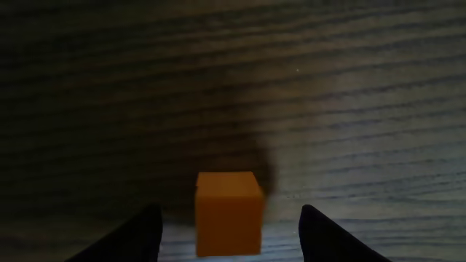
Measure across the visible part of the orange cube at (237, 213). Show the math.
Actual span ~ 2.6 cm
Edges: (195, 214), (263, 213)
Apparent span = sqrt((263 - 195)**2 + (214 - 213)**2) = 68 px
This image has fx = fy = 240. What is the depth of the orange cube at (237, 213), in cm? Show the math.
Depth = focal length * actual span / apparent span = 240 * 2.6 / 68 = 9.2 cm
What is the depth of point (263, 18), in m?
0.103
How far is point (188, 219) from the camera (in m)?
0.116
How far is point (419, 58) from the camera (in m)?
0.111
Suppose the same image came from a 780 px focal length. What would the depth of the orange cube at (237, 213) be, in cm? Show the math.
Depth = focal length * actual span / apparent span = 780 * 2.6 / 68 = 29.8 cm
